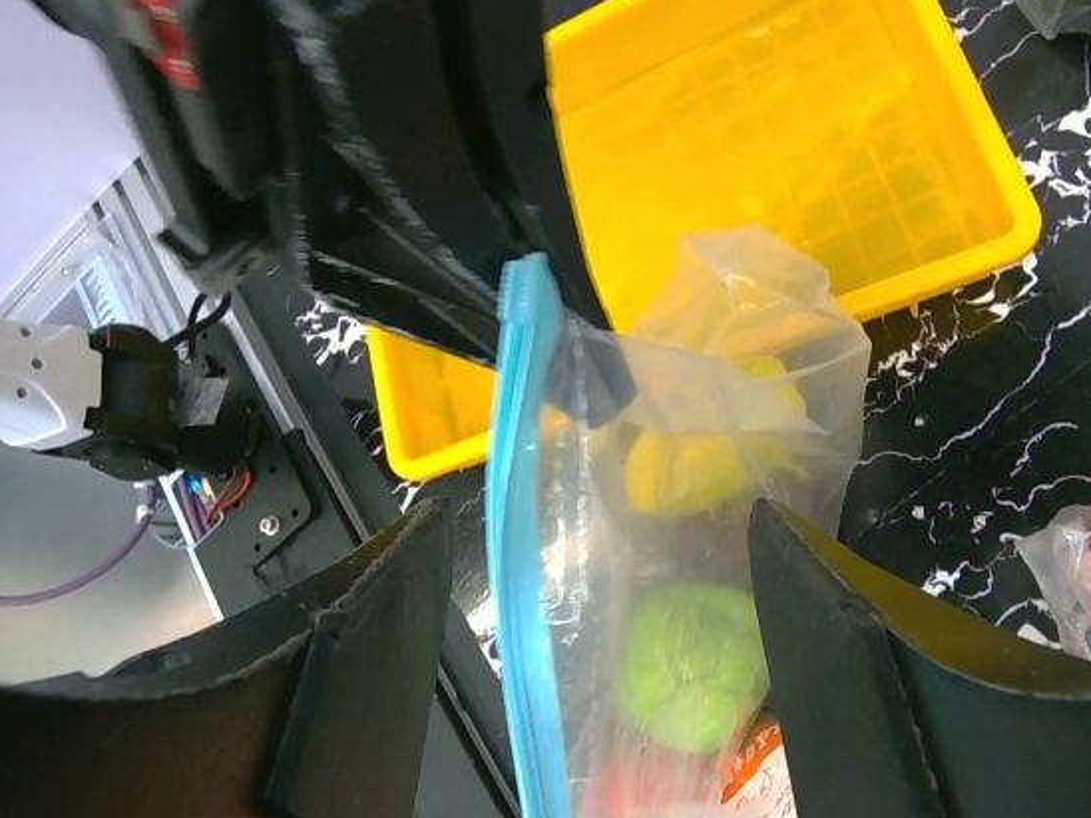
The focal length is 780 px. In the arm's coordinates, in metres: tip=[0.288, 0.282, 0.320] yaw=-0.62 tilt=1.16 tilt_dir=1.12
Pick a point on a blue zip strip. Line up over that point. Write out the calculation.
Blue zip strip: at (526, 685)
Spot straight below the gripper: (804, 583)
Error right in the image ≈ -0.033 m
Error up in the image ≈ -0.033 m
Image right, in the arm's axes = (cos(yaw), sin(yaw)) = (cos(-0.62), sin(-0.62)) = (0.814, -0.581)
Image up, in the arm's axes = (-sin(yaw), cos(yaw)) = (0.581, 0.814)
Move = error right · image right + error up · image up = -0.033 · (0.814, -0.581) + (-0.033) · (0.581, 0.814) = (-0.046, -0.008) m
Goal = tip + move = (0.288, 0.282) + (-0.046, -0.008) = (0.242, 0.274) m
Distance to move = √((-0.046)² + (-0.008)²) = 0.047 m
Lined up before moving (within 0.02 m)? 0.047 ≥ 0.02, so no
